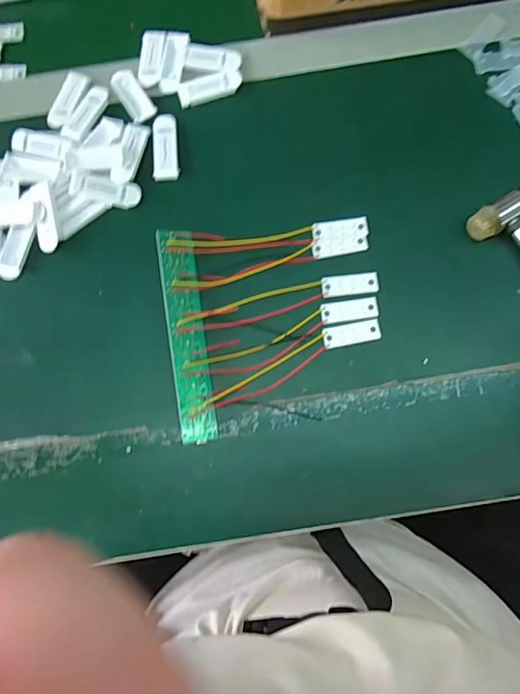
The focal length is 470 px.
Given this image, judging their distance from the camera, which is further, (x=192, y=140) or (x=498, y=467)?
(x=192, y=140)

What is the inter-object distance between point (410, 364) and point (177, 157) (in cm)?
27.2

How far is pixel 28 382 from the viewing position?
15.12 inches

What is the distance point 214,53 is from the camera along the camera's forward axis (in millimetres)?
432

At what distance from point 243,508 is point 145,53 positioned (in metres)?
0.419

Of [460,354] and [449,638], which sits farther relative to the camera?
[460,354]

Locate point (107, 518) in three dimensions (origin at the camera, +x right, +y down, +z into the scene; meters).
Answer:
(-0.119, 0.134, 0.365)

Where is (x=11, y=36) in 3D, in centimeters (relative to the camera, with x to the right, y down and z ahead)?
(-24.5, -30.6, 46.0)

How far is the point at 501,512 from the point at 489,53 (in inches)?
17.17

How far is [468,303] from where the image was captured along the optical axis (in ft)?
1.281

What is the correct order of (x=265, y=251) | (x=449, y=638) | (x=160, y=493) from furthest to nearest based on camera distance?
1. (x=265, y=251)
2. (x=160, y=493)
3. (x=449, y=638)

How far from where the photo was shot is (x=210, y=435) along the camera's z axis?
14.53 inches

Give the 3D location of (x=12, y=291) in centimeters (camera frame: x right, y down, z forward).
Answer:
(-21.3, -4.8, 40.1)

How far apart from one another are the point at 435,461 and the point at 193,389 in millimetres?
200

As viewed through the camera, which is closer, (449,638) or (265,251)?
(449,638)

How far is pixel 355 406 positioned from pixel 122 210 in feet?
0.867

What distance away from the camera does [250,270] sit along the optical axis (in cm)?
40.3

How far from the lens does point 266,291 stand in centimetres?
39.7

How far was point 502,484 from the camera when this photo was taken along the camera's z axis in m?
0.364

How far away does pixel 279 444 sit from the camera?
0.375m

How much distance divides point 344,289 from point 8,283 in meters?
0.289

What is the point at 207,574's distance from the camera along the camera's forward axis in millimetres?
416

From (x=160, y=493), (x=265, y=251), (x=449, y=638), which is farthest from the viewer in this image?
(x=265, y=251)
